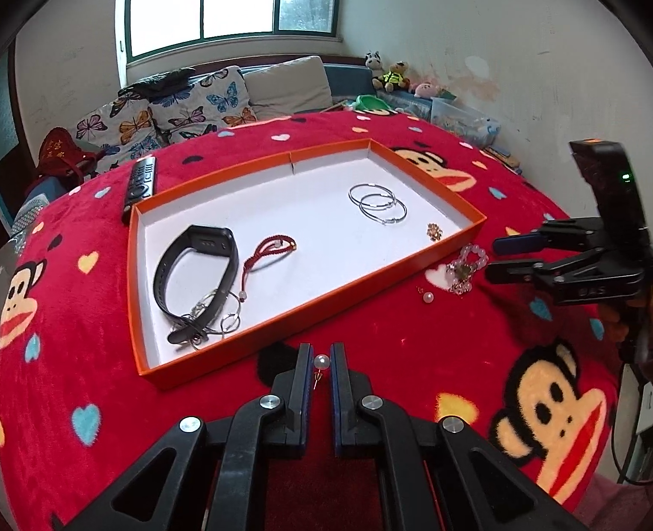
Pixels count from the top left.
Given the pearl stud earring at (322, 362) and the point at (210, 293), return the one farther from the camera. Tell me briefly.
The point at (210, 293), I'd say.

How long would a straight line from the point at (378, 90) to the orange tray at (307, 309) be? Measure in m. Tell me briefly.
~2.240 m

Report the depth value at the orange tray at (307, 309). Measure in m. Tell me briefly.
0.146 m or so.

what's the real distance the point at (458, 345) to the point at (456, 400)
Measure in m. Tell me briefly.
Straight line: 0.040 m.

Judge whether the black remote control at (140, 180) lies more than 0.5 m away from the camera. Reply YES or NO.
NO

Between the black remote control at (140, 180) and the point at (173, 406), what's the distance? Measure in m. Tell me briefly.
0.286 m or so.

